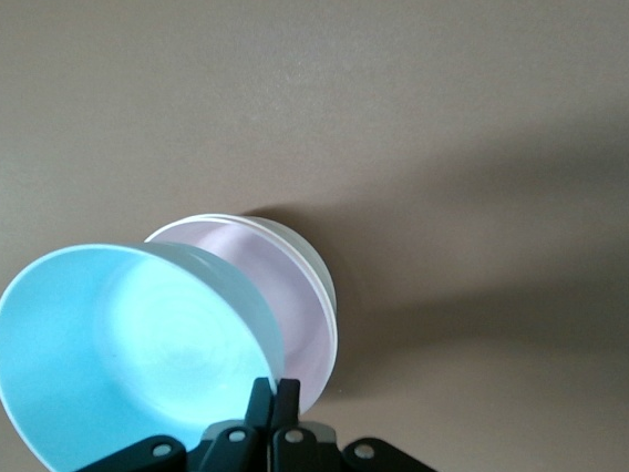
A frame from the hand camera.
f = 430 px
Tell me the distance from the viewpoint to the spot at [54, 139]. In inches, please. 11.1
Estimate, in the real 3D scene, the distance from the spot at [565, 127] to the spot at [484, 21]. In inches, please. 2.4
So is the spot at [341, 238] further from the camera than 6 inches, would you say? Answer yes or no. yes
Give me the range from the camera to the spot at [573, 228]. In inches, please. 8.2
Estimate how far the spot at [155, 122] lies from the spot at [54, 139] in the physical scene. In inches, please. 3.2
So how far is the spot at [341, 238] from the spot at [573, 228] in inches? 4.5
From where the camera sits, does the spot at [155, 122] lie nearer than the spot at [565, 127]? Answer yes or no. no
